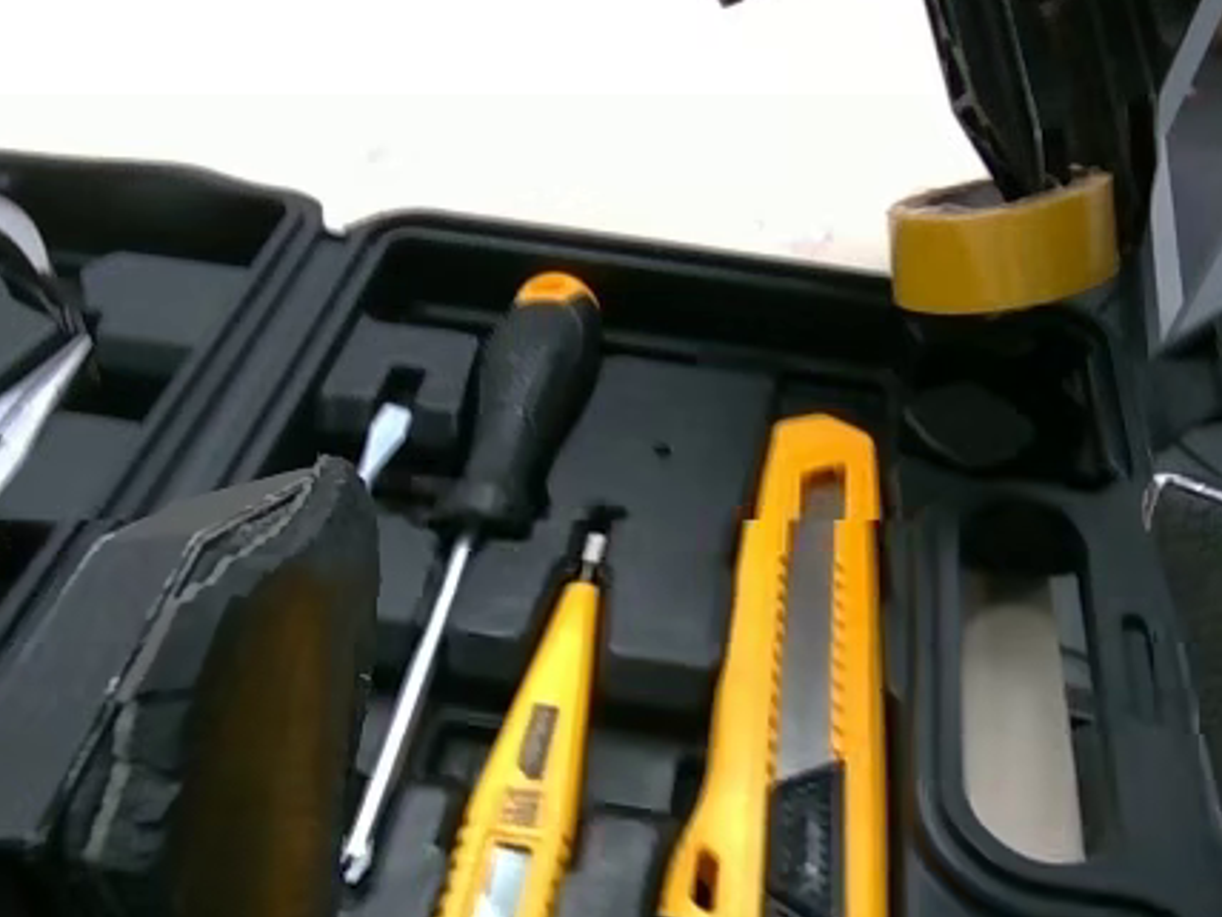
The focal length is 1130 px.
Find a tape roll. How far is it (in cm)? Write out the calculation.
Position in the image: (977, 252)
Endpoints: (893, 254), (1115, 238)
Apparent size = sqrt((1115 - 893)^2 + (254 - 238)^2) = 223 px
True size: about 4.6 cm
Distance from the camera = focal length * true size / apparent size = 1130 * 4.6 / 223 = 23.3 cm
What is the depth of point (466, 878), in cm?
17.7
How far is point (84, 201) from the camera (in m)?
0.282
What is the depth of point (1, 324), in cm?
24.7
